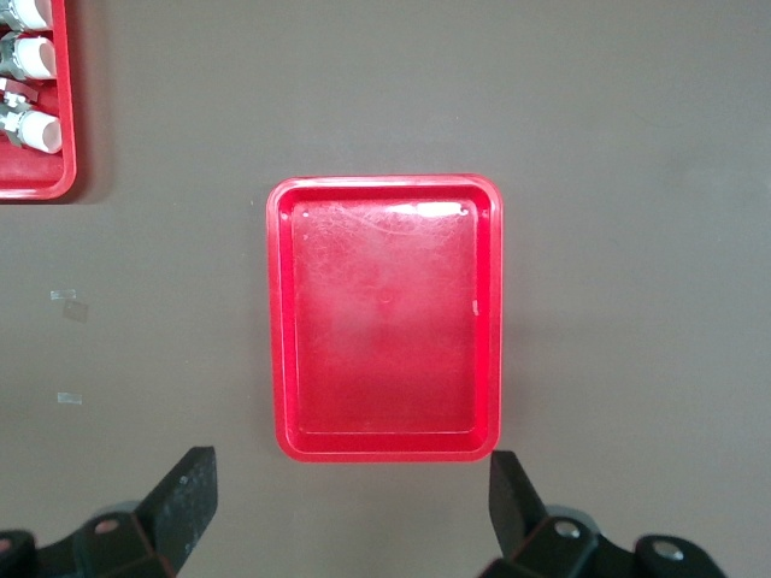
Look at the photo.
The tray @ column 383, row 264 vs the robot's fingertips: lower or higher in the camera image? The tray @ column 383, row 264 is higher in the camera image.
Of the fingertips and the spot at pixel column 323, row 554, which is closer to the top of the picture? The fingertips are closer to the top edge than the spot at pixel column 323, row 554.
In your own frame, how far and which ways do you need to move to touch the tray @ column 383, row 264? 9 millimeters right, 45 millimeters up and 401 millimeters forward from the fingertips.
